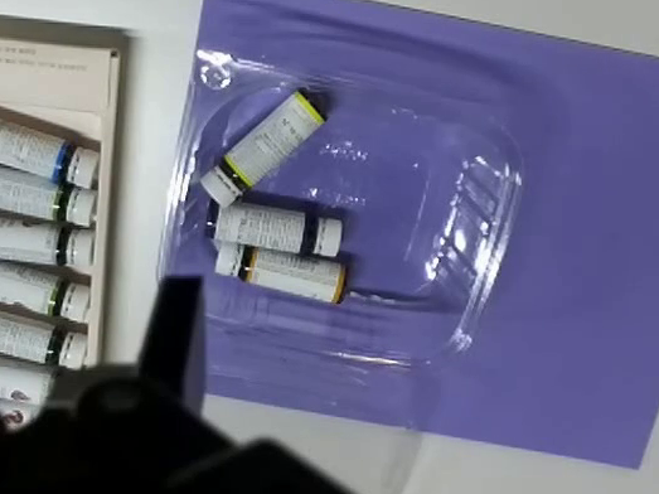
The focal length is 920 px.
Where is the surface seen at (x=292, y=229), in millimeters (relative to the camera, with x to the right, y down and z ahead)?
(-22, -10, 534)

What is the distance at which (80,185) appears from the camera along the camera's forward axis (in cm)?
52.6

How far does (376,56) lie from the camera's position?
0.524m

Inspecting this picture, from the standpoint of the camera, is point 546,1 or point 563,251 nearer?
point 546,1

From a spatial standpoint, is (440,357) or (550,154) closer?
(550,154)

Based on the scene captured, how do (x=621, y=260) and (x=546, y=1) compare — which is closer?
(x=546, y=1)

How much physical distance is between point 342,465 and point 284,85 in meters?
0.257

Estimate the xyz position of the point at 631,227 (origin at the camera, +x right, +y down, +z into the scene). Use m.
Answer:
(0.182, -0.012, 0.570)

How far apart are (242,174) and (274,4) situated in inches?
3.81

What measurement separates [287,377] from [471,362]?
0.117m

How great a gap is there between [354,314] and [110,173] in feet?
0.569

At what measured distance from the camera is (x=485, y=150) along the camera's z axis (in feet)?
1.795

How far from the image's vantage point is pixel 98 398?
11.4cm

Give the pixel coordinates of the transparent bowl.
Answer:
[481, 256]

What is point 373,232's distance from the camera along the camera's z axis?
56.0 cm

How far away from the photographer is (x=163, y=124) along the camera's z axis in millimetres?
533

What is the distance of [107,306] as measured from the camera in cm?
57.1

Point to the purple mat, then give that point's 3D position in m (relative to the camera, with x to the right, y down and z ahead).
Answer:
[620,193], at (0.173, -0.032, 0.562)

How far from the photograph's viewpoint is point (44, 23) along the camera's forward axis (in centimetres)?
50.8
